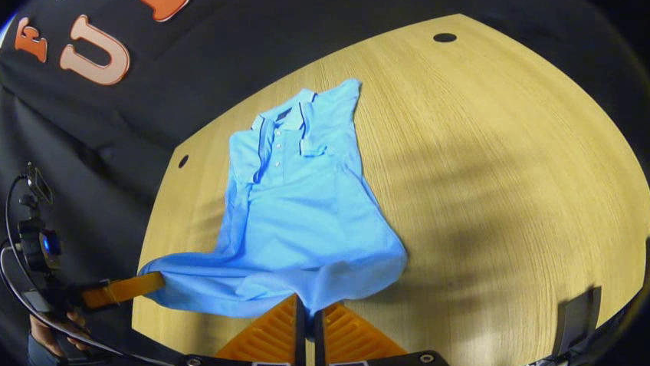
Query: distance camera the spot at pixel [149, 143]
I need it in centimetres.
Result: 74.9 cm
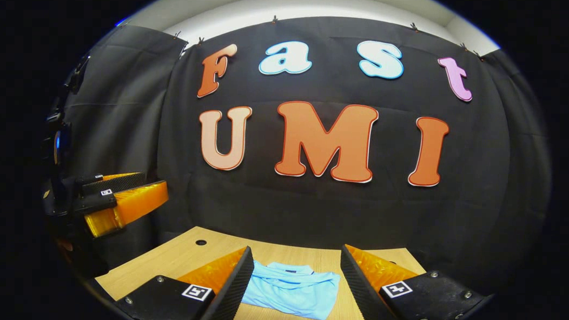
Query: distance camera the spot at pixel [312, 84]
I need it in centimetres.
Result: 59.6 cm
